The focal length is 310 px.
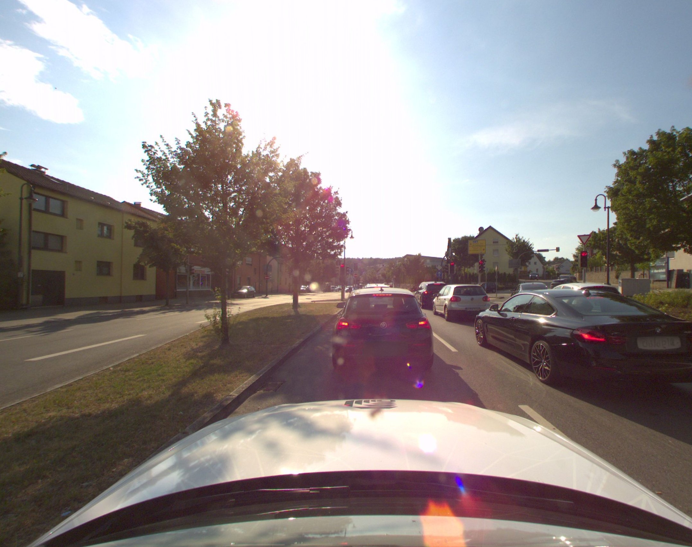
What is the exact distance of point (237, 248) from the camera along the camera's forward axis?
774 centimetres

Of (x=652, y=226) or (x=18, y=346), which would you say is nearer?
(x=18, y=346)

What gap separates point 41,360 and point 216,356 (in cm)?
385

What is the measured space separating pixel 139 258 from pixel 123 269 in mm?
4098

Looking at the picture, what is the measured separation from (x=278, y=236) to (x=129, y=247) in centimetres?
1737

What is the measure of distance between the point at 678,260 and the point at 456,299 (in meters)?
48.8

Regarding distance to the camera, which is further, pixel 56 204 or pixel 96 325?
pixel 56 204

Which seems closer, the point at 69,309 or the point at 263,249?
the point at 263,249

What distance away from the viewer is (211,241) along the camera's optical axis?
267 inches

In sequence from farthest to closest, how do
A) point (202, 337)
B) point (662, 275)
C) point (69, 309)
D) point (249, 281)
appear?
point (249, 281)
point (662, 275)
point (69, 309)
point (202, 337)

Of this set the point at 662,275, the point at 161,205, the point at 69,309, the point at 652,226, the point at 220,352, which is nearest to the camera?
the point at 161,205

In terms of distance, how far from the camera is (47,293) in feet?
66.2

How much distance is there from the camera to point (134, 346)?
8203mm

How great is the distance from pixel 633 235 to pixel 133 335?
19.8 m

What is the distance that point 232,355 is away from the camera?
6250 mm

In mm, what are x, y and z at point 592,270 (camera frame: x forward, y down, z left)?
(62382, -617, -52109)

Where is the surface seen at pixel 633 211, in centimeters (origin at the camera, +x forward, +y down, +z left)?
(1227, -256, -1201)

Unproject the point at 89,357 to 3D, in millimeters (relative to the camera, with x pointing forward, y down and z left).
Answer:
(6980, 1784, 5424)

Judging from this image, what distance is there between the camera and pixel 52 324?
1389cm

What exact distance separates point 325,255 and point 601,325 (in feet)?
46.7

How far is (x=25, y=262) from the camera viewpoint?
18685 millimetres

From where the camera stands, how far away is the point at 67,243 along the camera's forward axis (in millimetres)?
21124

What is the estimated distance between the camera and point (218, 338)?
8236 millimetres
